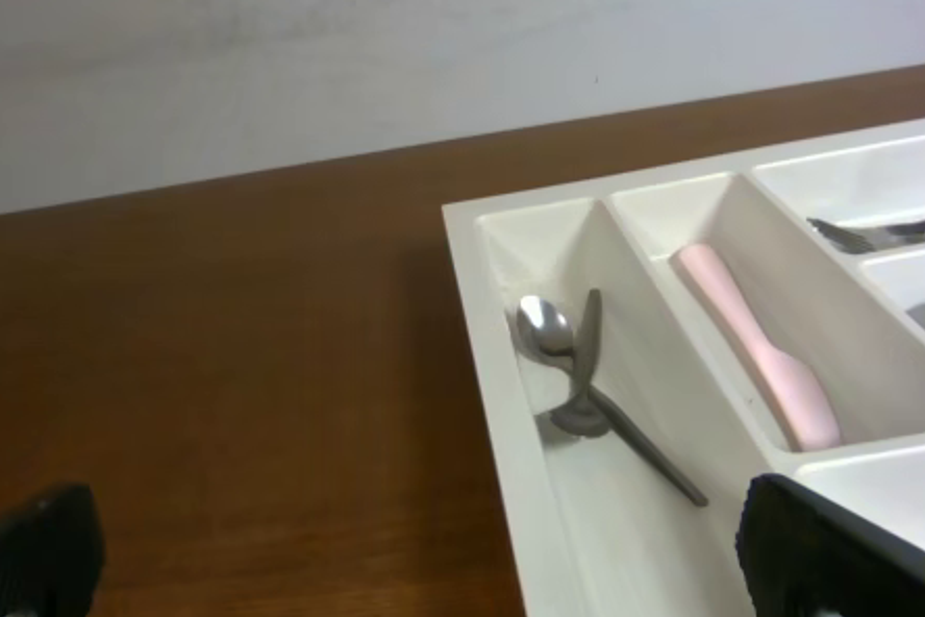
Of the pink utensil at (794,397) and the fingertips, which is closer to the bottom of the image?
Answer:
The fingertips
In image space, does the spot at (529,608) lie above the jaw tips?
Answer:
No
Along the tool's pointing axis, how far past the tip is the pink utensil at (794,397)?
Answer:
17.5 cm
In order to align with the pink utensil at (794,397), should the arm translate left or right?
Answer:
Right
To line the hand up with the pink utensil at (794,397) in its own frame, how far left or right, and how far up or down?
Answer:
Right: 16.5 cm, down: 10.8 cm
